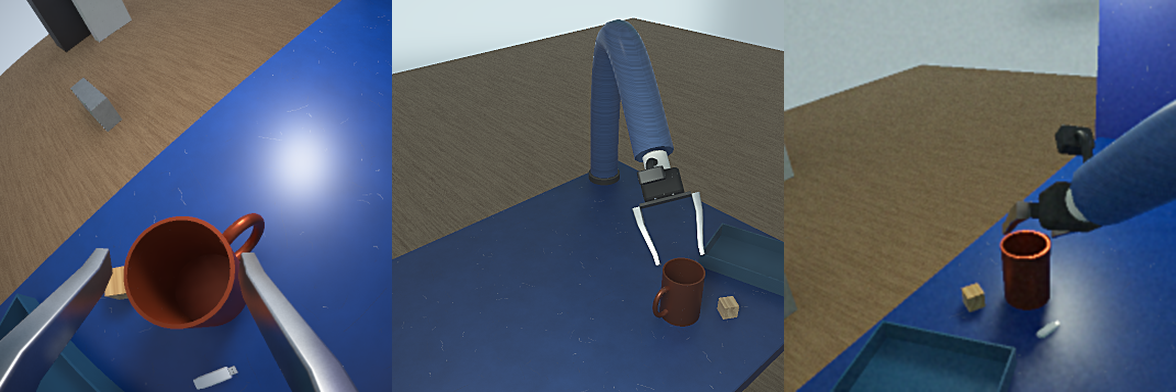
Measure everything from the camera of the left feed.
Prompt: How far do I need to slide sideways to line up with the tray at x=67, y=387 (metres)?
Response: 0.136 metres left

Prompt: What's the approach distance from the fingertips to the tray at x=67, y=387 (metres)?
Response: 0.017 metres

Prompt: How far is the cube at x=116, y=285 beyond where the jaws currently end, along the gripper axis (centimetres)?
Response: 8.4 centimetres

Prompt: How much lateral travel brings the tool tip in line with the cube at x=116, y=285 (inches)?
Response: 2.7 inches left

